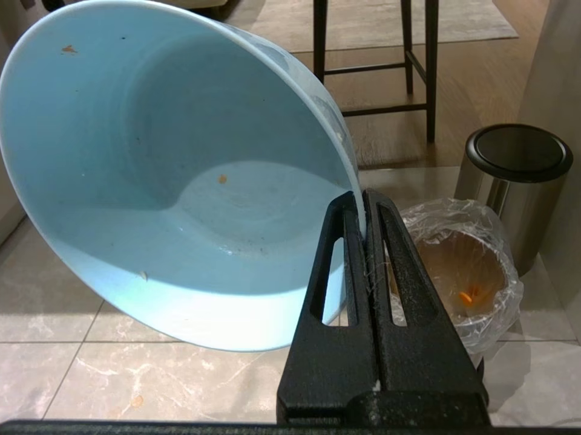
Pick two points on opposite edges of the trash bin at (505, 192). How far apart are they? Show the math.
Physical span ≈ 20.1 cm
Endpoints: (459, 174), (552, 210)
Span in the image = √((552 − 459)² + (210 − 174)²) = 100 px
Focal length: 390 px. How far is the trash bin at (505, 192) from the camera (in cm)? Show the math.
Distance from the camera = focal length × physical span ÷ span in the image = 390 × 20.1 ÷ 100 = 78.4 cm
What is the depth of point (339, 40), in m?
2.17
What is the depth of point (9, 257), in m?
1.13
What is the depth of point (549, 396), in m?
0.74
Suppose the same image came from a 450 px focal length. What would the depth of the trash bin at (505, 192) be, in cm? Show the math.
Distance from the camera = focal length × physical span ÷ span in the image = 450 × 20.1 ÷ 100 = 90.5 cm
